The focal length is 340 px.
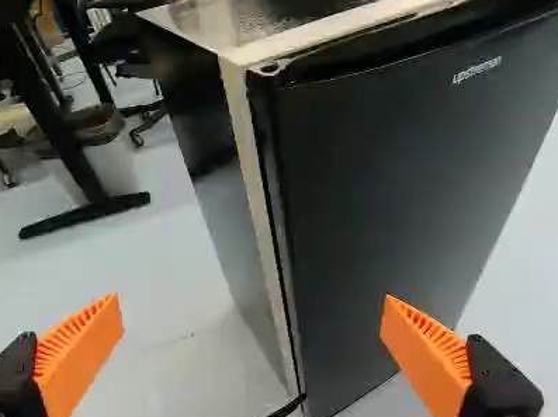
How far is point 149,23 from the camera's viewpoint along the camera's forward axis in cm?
45.9

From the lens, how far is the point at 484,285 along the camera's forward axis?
98.7 cm

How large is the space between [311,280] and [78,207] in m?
1.466

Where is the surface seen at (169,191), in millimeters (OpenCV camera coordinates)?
(-503, -76, 1514)

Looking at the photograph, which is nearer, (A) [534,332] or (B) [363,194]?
(B) [363,194]

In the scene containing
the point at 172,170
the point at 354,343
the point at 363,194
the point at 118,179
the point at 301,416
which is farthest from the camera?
the point at 172,170

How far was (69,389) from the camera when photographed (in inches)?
4.81

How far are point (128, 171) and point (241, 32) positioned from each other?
4.261 ft

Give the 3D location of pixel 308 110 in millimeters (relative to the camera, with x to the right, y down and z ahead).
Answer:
(23, -78, 274)

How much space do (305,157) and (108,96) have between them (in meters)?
2.246

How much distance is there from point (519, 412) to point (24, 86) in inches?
51.21

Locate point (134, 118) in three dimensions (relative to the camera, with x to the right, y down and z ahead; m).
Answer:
(-0.970, -0.600, 2.218)

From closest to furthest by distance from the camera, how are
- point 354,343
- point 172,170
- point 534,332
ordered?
point 354,343 → point 534,332 → point 172,170

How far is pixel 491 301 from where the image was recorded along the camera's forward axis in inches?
37.40

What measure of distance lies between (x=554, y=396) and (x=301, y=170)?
874 millimetres

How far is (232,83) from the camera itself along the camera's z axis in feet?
0.968

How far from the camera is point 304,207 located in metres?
0.333

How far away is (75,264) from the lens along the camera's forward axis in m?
1.225

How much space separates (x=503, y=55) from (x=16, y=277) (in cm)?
156.0

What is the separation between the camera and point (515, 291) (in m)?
0.968

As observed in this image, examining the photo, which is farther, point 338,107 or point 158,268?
point 158,268

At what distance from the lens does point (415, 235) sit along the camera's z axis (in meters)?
0.484

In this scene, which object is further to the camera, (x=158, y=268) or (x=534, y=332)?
(x=158, y=268)
